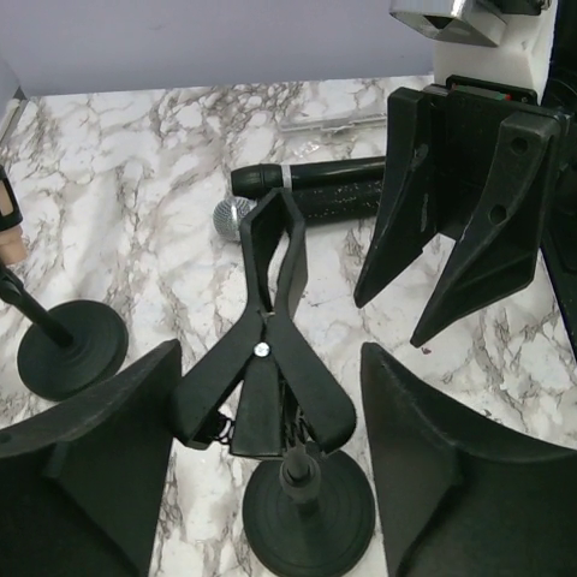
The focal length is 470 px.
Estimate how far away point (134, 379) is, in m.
0.110
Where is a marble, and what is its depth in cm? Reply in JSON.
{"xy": [118, 173], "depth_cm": 63.5}
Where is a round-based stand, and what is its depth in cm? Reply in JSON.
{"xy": [54, 372], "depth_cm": 46.2}
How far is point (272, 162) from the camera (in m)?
0.623
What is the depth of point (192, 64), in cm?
73.5
